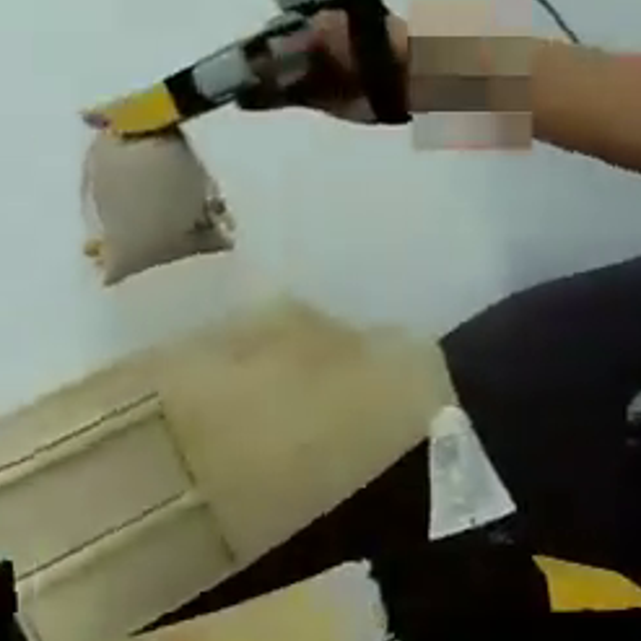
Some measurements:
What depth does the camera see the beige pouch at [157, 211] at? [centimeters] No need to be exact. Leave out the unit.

34

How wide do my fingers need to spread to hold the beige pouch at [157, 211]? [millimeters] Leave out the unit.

85

